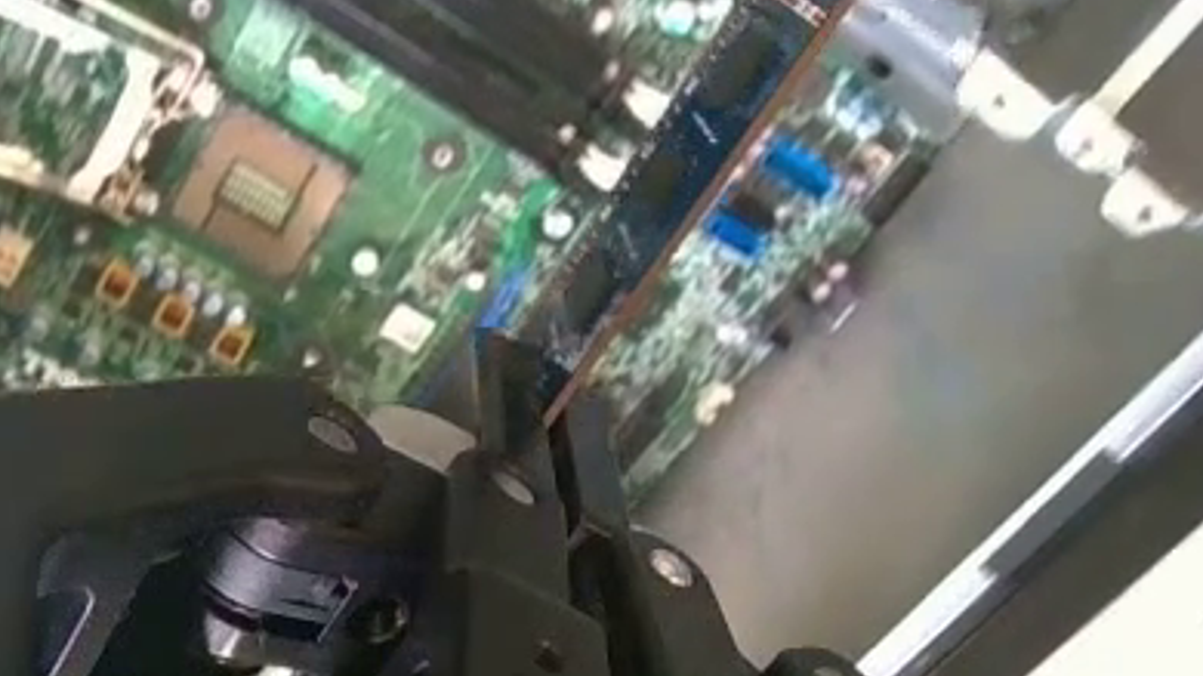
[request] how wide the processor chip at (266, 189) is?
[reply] 0.039 m
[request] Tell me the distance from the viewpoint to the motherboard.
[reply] 0.332 m
